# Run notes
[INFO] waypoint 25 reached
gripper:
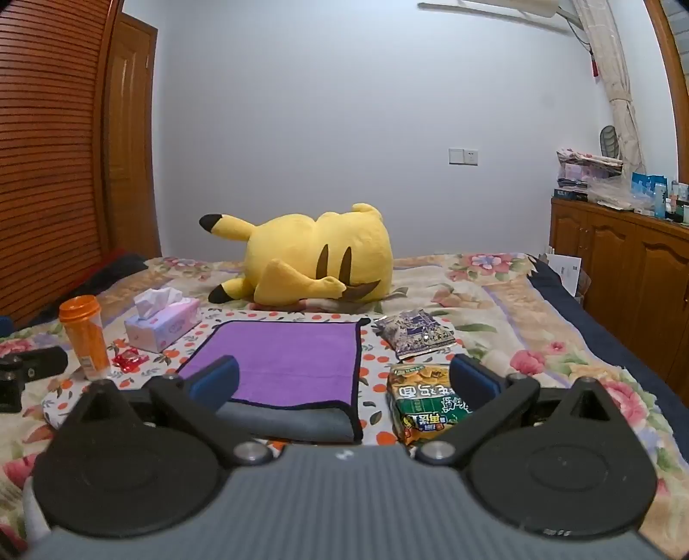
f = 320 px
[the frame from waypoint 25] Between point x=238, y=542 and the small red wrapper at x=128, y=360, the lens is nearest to point x=238, y=542.
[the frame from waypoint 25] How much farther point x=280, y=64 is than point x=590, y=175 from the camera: 0.3 m.
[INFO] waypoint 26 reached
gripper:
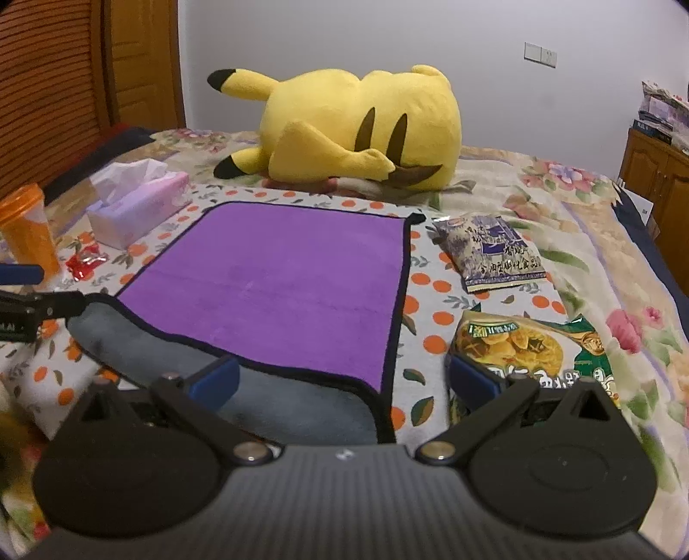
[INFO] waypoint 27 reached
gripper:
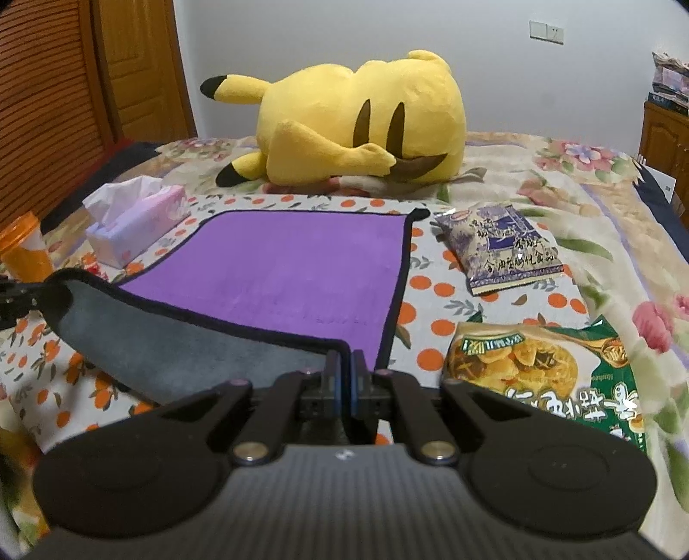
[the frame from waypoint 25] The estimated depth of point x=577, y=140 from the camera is 1.4 m.
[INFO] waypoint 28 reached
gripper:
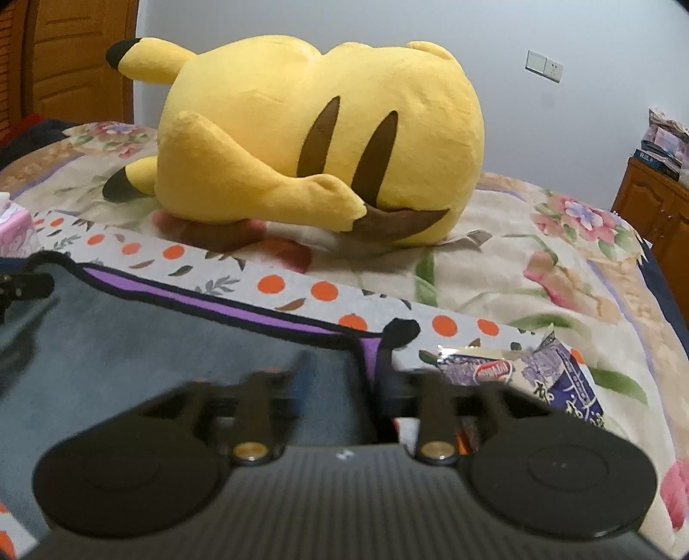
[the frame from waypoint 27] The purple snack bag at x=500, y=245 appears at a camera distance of 0.3 m.
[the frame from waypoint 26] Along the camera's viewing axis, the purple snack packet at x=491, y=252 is 0.3 m out.
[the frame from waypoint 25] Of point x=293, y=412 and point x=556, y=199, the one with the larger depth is point x=556, y=199.
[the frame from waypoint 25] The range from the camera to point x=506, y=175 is 1.6 m.
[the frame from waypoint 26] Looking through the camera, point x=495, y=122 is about 1.3 m away.
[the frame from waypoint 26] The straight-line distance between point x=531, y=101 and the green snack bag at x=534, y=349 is 1.5 m.
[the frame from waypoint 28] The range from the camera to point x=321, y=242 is 0.3 m.
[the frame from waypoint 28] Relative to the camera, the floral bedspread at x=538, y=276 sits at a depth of 0.3 m.
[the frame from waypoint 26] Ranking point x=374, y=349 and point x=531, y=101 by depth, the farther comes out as point x=531, y=101.
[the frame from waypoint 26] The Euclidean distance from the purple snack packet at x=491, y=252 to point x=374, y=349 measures 0.2 m.
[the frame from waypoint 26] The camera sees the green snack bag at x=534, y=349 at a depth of 0.2 m.
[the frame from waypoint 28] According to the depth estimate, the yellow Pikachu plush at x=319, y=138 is 0.3 m from the camera.
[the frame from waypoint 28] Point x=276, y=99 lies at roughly 0.3 m from the camera.
